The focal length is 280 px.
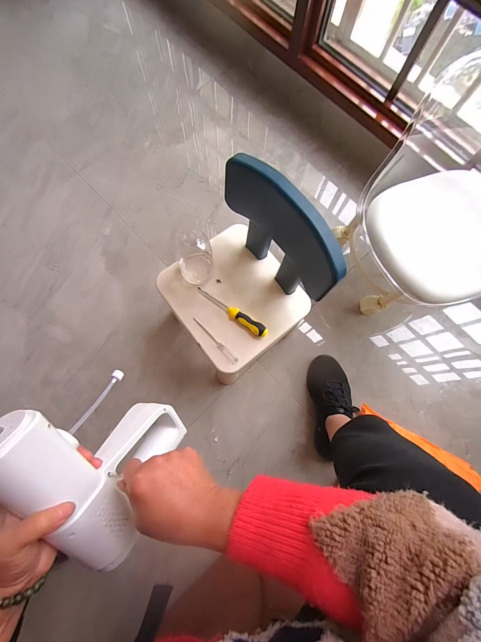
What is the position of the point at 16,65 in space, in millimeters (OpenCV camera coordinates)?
(-839, -959, 1065)

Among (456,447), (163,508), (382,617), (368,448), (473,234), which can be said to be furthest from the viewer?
(456,447)

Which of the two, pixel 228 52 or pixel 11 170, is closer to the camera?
pixel 11 170

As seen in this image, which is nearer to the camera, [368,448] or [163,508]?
[163,508]

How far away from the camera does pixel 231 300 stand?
56.4 cm

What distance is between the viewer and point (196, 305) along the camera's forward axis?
56.4cm

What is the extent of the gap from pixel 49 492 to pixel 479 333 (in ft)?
5.360

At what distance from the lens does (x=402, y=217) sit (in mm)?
642

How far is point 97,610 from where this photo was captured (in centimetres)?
64.5

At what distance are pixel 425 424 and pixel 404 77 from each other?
908 millimetres

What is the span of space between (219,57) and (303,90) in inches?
14.59

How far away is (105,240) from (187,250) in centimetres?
43.1

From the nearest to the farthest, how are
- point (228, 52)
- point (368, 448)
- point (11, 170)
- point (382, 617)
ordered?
point (382, 617), point (368, 448), point (11, 170), point (228, 52)

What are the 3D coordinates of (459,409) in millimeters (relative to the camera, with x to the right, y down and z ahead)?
(579, 233, 750)

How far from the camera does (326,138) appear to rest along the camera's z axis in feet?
3.092

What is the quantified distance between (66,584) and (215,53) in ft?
5.383

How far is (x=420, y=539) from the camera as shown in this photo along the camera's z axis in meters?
0.212

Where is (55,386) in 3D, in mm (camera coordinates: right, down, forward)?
(-484, 170, 745)

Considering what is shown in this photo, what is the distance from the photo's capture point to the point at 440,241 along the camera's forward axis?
63.6 centimetres

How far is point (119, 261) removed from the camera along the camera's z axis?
830 mm

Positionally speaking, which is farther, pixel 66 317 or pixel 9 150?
pixel 9 150

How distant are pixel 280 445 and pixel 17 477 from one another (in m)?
0.583

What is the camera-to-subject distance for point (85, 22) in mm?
1074
